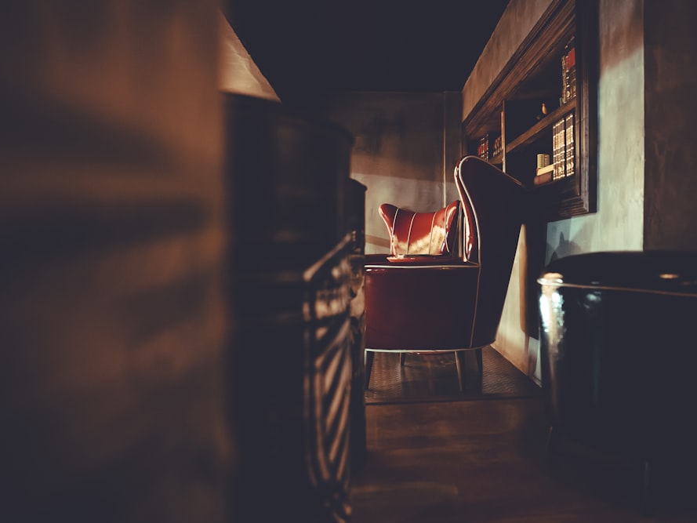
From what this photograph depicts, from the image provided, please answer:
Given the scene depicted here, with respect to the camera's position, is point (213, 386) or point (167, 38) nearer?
point (213, 386)

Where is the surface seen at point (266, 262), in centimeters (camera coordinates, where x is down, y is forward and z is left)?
(0, 55, 12)

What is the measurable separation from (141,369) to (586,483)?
126 centimetres

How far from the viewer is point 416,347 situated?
183 cm

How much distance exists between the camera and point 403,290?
1814mm

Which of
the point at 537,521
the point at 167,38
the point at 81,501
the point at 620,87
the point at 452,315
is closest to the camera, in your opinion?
the point at 81,501

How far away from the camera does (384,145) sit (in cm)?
459

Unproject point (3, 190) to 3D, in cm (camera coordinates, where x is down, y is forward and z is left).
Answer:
(-9, 50, 45)

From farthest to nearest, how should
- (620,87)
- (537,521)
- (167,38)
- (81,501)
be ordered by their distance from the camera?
1. (620,87)
2. (537,521)
3. (167,38)
4. (81,501)

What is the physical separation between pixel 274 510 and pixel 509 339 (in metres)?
2.41

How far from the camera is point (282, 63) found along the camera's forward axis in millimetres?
3859

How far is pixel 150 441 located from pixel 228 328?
7.7 inches

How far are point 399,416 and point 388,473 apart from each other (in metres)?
0.44

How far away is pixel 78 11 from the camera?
60 cm

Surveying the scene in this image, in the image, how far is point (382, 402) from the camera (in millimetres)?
1770

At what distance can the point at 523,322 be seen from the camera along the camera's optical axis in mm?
2326

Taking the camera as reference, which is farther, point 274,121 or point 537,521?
point 537,521

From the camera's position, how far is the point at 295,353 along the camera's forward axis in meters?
0.57

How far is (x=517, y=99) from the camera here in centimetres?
276

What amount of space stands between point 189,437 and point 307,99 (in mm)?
4558

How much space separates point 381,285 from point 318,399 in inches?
49.6

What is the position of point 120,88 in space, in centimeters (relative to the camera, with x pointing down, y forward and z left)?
(-30, 67, 39)

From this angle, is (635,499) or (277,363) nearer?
(277,363)
